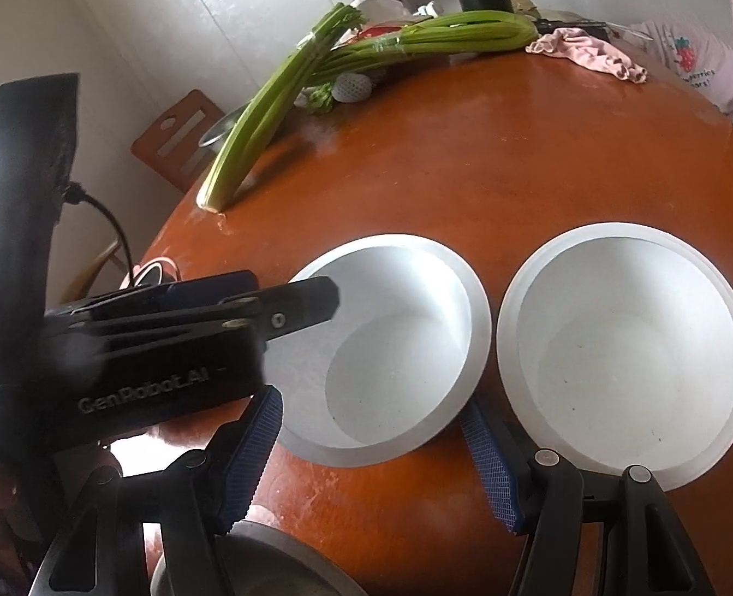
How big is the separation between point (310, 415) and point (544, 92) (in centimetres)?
40.2

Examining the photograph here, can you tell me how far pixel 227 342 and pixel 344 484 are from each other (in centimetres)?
11.4

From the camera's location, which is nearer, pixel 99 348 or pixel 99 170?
pixel 99 348

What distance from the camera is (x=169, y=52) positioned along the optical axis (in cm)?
87.4

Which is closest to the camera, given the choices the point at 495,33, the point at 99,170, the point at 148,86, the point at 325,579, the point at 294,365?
the point at 325,579

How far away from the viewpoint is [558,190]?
0.21m

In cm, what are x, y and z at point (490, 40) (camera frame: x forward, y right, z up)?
(39.0, 19.3, 40.7)

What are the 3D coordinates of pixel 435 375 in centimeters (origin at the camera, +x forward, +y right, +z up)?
(15.4, 3.2, -3.6)

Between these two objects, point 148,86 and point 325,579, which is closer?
point 325,579

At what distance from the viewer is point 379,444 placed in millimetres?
105

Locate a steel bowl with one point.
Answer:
[270,589]

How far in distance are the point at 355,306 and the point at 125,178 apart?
1.30m

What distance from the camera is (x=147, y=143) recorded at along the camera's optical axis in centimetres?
86.4

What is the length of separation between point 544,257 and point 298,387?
126 millimetres

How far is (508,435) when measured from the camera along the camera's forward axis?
0.272 ft

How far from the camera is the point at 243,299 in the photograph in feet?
0.36

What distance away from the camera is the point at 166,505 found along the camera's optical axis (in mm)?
54

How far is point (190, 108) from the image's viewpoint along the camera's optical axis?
3.321 ft
